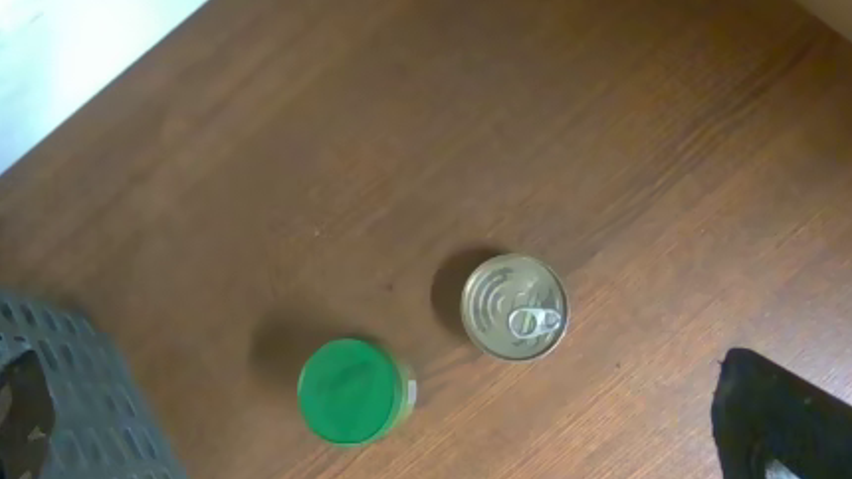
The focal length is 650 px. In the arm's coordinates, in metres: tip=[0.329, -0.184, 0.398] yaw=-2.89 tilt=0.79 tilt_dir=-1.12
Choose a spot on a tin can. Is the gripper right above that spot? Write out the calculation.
Tin can: pixel (512, 307)
Spot straight below the gripper: (499, 376)
Offset right in the image: about 0.013 m
Offset up in the image: about 0.046 m
Image right, in the arm's axes = (cos(yaw), sin(yaw)) = (cos(-2.89), sin(-2.89)) = (-0.969, -0.249)
Image up, in the arm's axes = (-sin(yaw), cos(yaw)) = (0.249, -0.969)
Move = offset right * image right + offset up * image up = 0.013 * (-0.969, -0.249) + 0.046 * (0.249, -0.969) = (-0.001, -0.048) m
Goal = tip + move = (0.329, -0.184) + (-0.001, -0.048) = (0.328, -0.232) m
Distance to move = sqrt((-0.001)^2 + (-0.048)^2) = 0.048 m
Lined up (within 0.02 m)? 0.048 >= 0.02, so no
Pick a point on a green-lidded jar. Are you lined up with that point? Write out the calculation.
Green-lidded jar: pixel (355, 392)
Spot straight below the gripper: (499, 376)
Offset right in the image: about -0.088 m
Offset up in the image: about -0.010 m
Image right, in the arm's axes = (cos(yaw), sin(yaw)) = (cos(-2.89), sin(-2.89)) = (-0.969, -0.249)
Image up, in the arm's axes = (-sin(yaw), cos(yaw)) = (0.249, -0.969)
Move = offset right * image right + offset up * image up = -0.088 * (-0.969, -0.249) + (-0.010) * (0.249, -0.969) = (0.083, 0.032) m
Goal = tip + move = (0.329, -0.184) + (0.083, 0.032) = (0.412, -0.152) m
Distance to move = sqrt(0.083^2 + 0.032^2) = 0.089 m
Lined up (within 0.02 m)? 0.089 >= 0.02, so no
